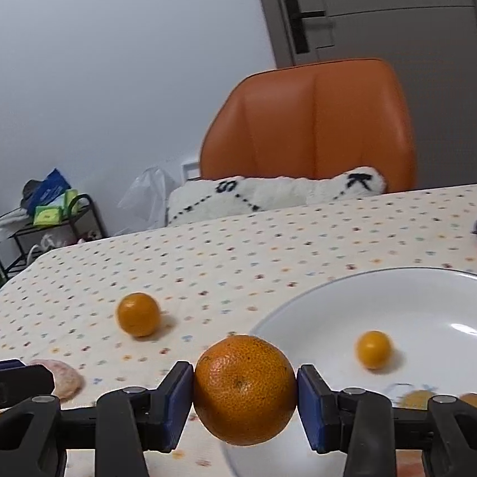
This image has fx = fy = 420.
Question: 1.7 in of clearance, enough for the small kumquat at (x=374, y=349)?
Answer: Yes.

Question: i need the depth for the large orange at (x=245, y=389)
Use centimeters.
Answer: 12.4 cm.

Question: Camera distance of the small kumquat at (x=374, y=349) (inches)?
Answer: 9.7 in.

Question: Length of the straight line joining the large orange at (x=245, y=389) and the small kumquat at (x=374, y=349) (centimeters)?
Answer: 14.6 cm.

